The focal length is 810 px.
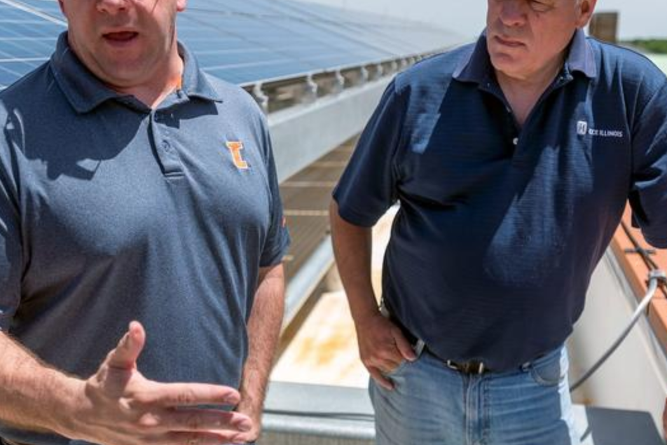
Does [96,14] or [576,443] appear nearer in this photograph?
[96,14]

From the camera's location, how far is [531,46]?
2.03 metres

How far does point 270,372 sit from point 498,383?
0.62 metres

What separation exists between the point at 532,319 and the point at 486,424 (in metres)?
0.32

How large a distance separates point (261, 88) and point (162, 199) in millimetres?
4853

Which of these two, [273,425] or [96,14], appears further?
[273,425]

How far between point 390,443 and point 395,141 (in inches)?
34.6

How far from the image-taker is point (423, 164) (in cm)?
215

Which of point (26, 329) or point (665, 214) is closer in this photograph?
point (26, 329)

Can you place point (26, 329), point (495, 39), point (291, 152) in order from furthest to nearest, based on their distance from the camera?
point (291, 152), point (495, 39), point (26, 329)

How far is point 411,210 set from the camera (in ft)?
7.43

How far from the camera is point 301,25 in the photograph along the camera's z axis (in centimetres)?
1294

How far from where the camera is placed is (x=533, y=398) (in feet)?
7.37

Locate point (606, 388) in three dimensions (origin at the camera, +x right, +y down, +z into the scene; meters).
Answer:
(1.58, 0.96, 4.75)

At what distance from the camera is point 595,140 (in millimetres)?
2093

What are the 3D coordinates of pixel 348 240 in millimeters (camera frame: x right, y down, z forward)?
(43, 54, 2438)

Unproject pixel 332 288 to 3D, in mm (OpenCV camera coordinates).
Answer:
(-15, 727, 9024)

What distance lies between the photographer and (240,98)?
2.04 m

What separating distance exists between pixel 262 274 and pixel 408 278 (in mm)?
425

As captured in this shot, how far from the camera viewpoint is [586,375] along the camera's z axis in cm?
306

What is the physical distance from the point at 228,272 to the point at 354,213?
2.11 ft

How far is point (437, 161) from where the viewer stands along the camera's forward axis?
2131mm

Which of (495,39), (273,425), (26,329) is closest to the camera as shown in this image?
(26,329)
